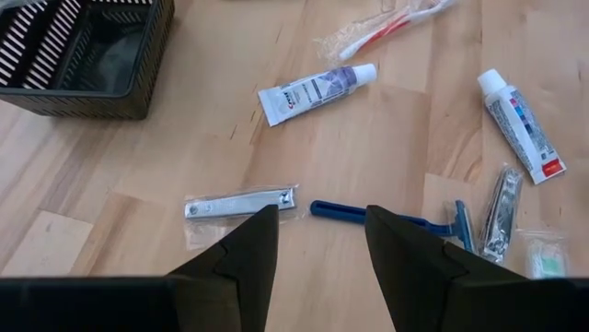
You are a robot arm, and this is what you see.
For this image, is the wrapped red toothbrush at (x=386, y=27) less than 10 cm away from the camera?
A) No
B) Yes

A) No

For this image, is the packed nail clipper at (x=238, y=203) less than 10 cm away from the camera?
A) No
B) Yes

A) No

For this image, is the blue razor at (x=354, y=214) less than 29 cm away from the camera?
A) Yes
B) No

A) Yes

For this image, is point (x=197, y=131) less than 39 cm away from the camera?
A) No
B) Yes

B) Yes

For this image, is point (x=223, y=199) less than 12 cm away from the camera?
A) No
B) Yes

A) No

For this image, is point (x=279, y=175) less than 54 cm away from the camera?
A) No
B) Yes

B) Yes

